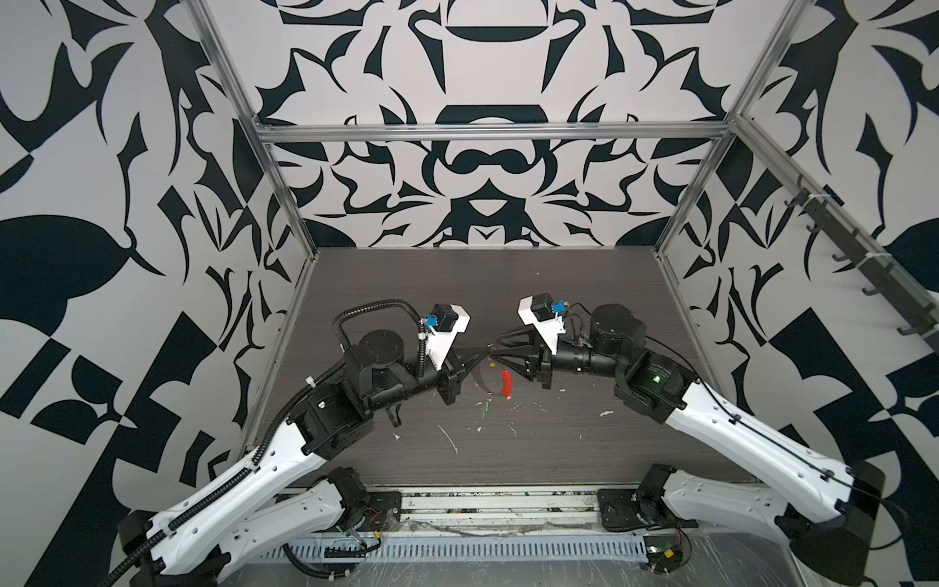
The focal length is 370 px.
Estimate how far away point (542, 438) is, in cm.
85.0
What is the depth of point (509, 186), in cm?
110.2
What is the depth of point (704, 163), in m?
1.018
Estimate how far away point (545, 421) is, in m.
0.882
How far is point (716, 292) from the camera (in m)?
1.012
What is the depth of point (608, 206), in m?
1.169
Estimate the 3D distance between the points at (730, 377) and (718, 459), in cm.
59.5
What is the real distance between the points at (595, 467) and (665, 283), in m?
0.647
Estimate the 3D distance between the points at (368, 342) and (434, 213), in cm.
76.7
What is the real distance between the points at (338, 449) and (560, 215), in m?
0.939
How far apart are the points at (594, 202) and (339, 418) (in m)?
0.975
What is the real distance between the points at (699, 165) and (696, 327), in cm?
46.4
